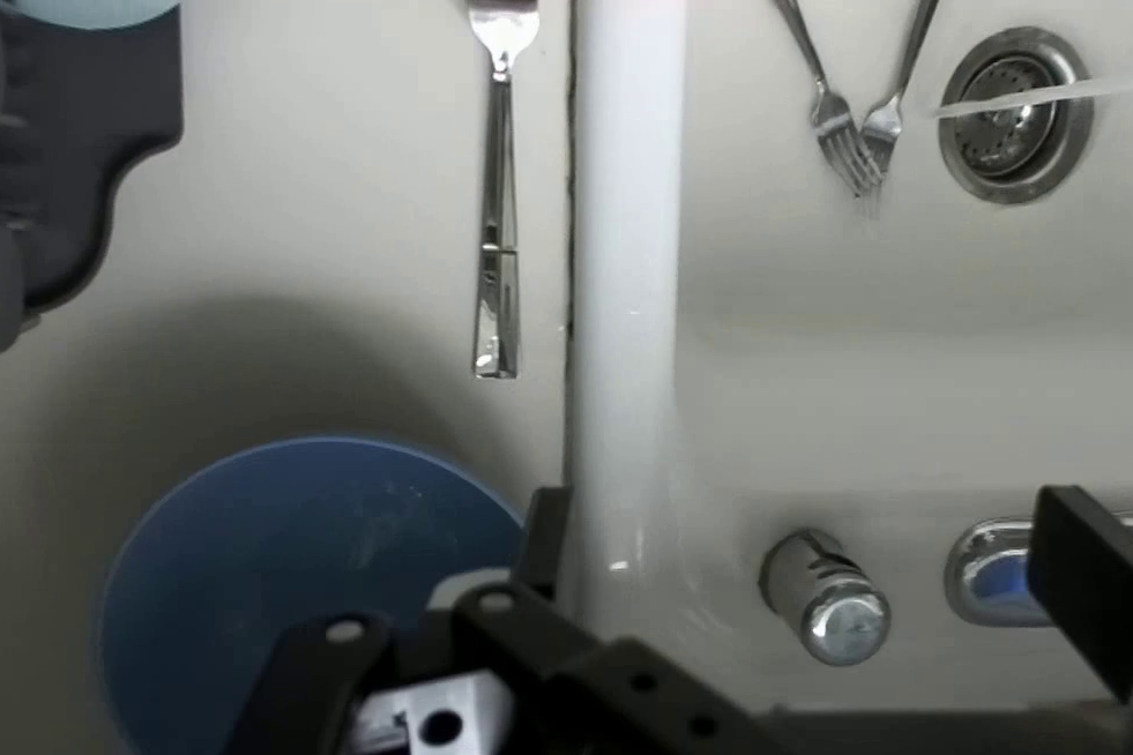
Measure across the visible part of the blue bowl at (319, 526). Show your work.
Physical size ≈ 15.1 cm
Opposite edges: (109, 698), (434, 458)
Size in the image = √((434 − 109)² + (698 − 458)²) = 404 px
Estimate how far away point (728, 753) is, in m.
0.08
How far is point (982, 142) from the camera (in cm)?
55.5
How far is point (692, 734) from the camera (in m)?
0.08
